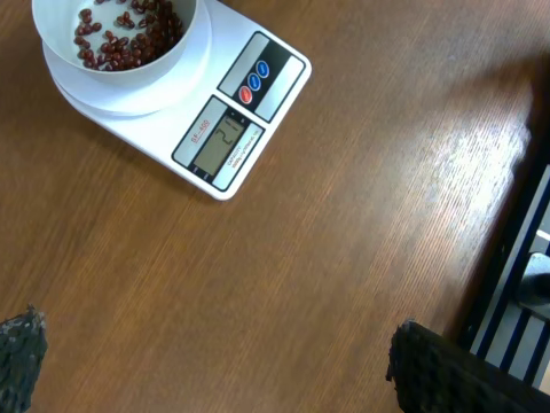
[request] What is the vertical displacement of the bowl @ x=56, y=17 from the gripper axis in the gripper's own frame in metres? Return JSON. Positive means down.
[reply] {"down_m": -0.078}
[request] For the red button @ x=244, y=92, give the up-or-down offset from the gripper's boresight in the wrist image. [metres] Return JSON. Count down as positive.
[reply] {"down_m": -0.019}
[request] teleop check: sideways distance from claw to the scale @ x=198, y=118 in metres? Return JSON. Use signs: + is left.
[reply] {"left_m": 0.022}
[request] You're trying to reach the bowl @ x=56, y=17. Move left or right? Return JSON.
[reply] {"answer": "left"}
[request] Given the gripper's current pointing direction, how far ahead of the fingertips is the red button @ x=244, y=92 in metres? Return JSON.
[reply] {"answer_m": 0.269}
[request] Measure the sideways offset of the red button @ x=244, y=92 from the jaws. [metres] Return JSON. Positive means left.
[reply] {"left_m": -0.018}
